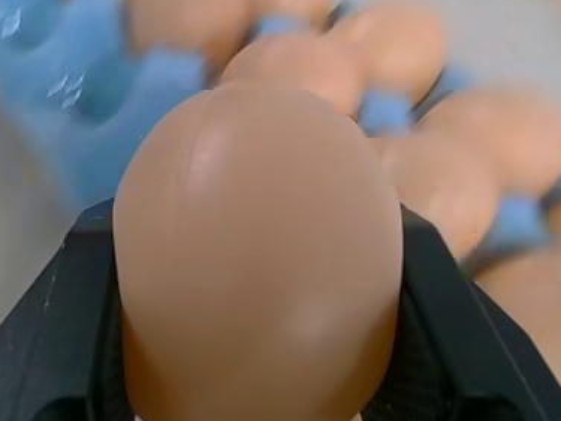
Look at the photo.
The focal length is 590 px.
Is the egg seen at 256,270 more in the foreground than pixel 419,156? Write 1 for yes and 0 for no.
1
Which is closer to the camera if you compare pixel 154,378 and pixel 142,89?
Pixel 154,378
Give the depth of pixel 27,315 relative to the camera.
62 millimetres
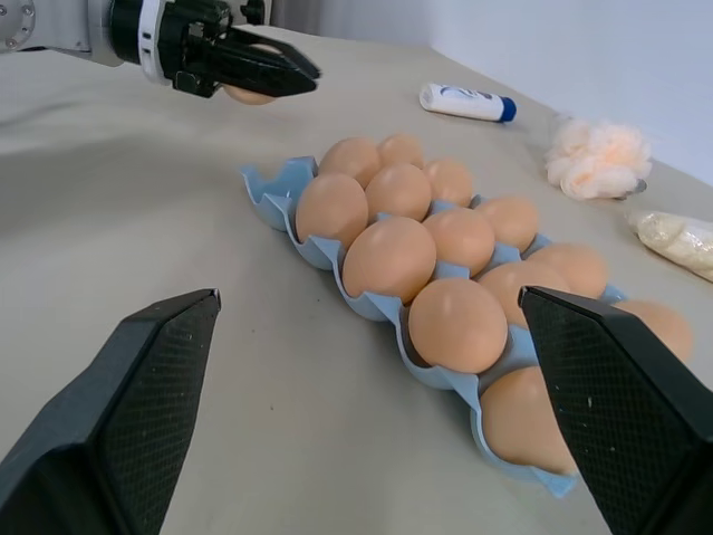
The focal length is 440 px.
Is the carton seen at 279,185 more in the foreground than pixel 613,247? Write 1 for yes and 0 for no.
1
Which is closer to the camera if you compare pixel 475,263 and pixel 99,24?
Pixel 475,263
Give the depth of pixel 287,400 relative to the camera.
187 millimetres
